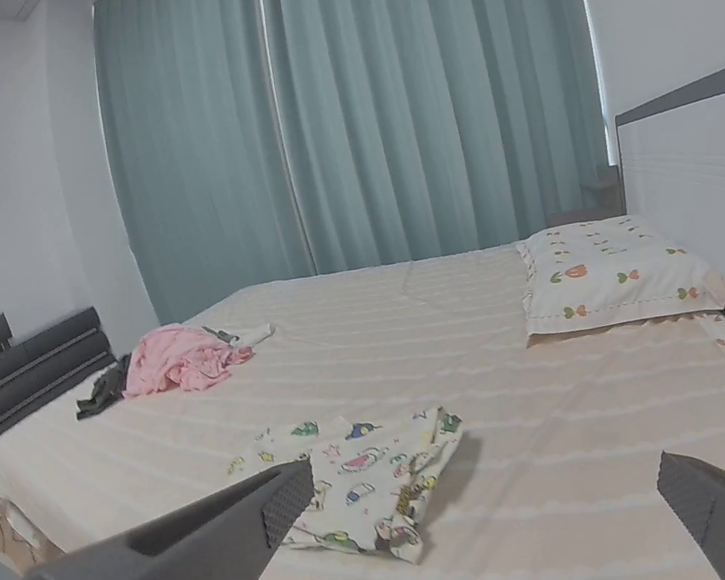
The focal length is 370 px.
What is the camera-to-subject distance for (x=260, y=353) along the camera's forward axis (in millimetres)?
1061

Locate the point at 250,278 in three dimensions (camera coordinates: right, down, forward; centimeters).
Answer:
(-71.5, -7.0, 241.4)

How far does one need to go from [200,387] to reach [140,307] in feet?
7.67

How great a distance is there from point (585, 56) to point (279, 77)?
5.262 feet

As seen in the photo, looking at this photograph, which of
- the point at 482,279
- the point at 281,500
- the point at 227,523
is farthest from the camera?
the point at 482,279

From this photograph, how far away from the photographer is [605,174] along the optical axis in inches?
54.10

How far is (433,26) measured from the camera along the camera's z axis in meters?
1.54

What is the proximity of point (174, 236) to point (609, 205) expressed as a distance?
269.1 centimetres

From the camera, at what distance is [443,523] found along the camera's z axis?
35.9cm

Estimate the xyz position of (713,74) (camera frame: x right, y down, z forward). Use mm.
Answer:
(591, -397, 396)

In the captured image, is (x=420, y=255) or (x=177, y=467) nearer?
(x=177, y=467)

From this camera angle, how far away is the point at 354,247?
6.825 feet

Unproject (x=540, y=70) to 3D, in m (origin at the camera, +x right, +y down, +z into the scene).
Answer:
(0.776, -1.049, 1.435)

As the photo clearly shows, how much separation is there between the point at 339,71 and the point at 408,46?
1.261ft

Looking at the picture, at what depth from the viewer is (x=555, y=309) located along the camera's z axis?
2.070 ft

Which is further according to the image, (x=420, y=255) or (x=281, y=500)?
(x=420, y=255)

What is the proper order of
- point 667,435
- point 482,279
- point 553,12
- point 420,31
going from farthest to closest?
point 420,31 > point 553,12 > point 482,279 > point 667,435

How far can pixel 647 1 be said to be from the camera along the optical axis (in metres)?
0.60

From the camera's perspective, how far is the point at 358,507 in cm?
38.1

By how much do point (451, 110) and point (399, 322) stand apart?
120.2cm

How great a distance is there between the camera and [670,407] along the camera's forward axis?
35.8 cm

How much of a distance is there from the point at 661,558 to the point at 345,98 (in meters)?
2.07

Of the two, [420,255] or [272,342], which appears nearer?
[272,342]
